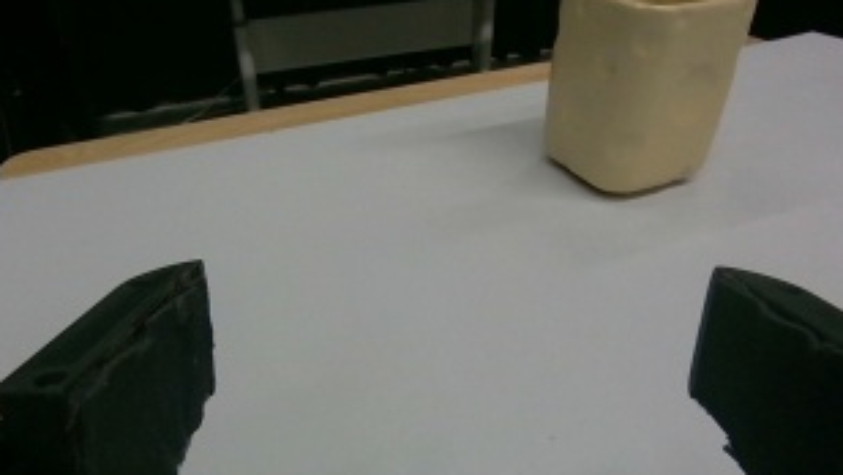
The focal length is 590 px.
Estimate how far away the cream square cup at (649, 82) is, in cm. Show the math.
Actual span ≈ 10.1 cm
Endpoints: (552, 58), (724, 102)
Apparent span = √((724 − 552)² + (102 − 58)²) = 178 px
Distance from the camera = focal length × actual span / apparent span = 590 × 10.1 / 178 = 33.5 cm
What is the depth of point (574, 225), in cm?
33.9
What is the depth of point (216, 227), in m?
0.343
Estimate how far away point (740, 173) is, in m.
0.386
